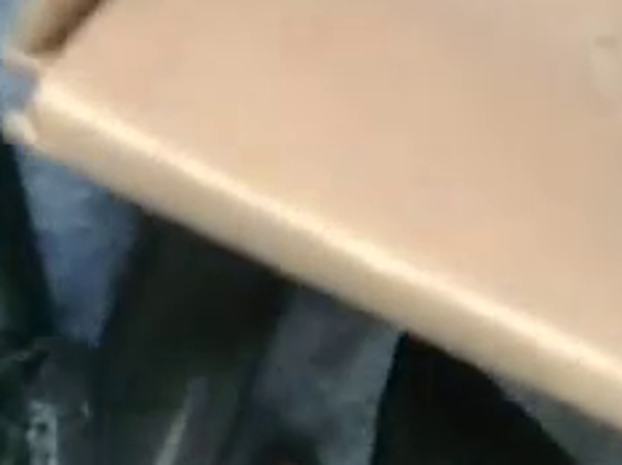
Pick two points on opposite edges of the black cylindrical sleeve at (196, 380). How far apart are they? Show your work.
True span ≈ 1.8 cm
Opposite edges: (97, 344), (252, 401)
Apparent span = √((252 - 97)² + (401 - 344)²) = 165 px
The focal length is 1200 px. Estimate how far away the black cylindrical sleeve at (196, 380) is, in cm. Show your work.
Depth = focal length · true span / apparent span = 1200 · 1.8 / 165 = 13.1 cm
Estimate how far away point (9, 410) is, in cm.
10.9
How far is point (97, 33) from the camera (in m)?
0.09
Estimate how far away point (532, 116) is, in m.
0.12
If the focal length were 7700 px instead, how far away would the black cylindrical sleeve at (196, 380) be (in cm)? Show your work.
Depth = focal length · true span / apparent span = 7700 · 1.8 / 165 = 84.0 cm
